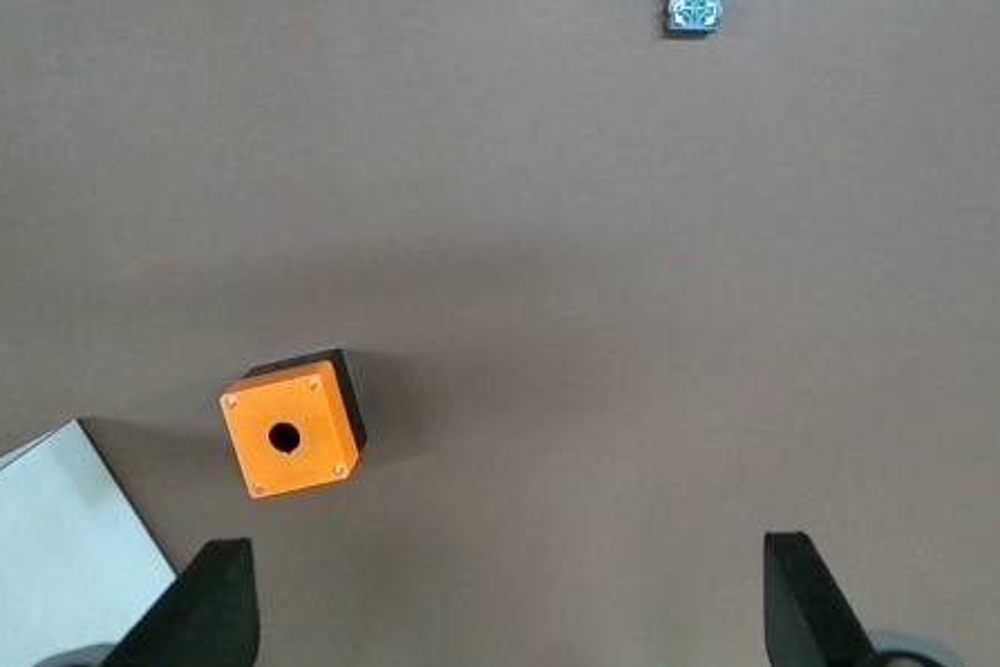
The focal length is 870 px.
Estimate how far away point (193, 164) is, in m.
0.626
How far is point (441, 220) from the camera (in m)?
0.632
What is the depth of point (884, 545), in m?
0.676
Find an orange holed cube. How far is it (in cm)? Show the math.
Pixel: (289, 412)
Endpoints: (234, 442), (356, 406)
Size in the image = √((356 - 234)² + (442 - 406)²) = 127 px
True size ≈ 8.6 cm
Depth = focal length × true size / size in the image = 870 × 8.6 / 127 = 58.9 cm
